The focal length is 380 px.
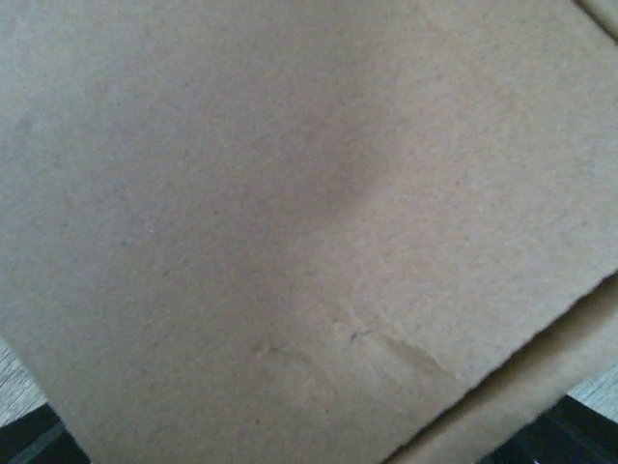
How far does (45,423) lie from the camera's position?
0.058 metres

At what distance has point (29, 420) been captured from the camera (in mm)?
58

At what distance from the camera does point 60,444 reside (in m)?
0.058

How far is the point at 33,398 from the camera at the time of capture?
0.357 feet

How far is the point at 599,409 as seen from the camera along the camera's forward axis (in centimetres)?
9.5
